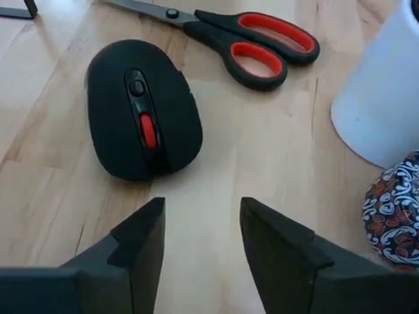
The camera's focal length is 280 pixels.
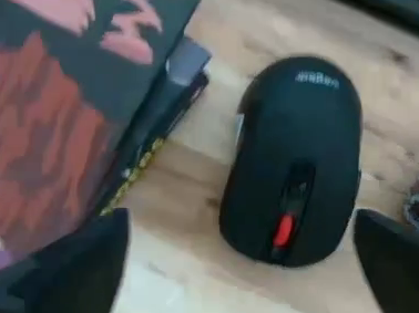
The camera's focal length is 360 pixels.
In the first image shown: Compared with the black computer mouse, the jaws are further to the right in the image.
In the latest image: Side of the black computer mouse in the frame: right.
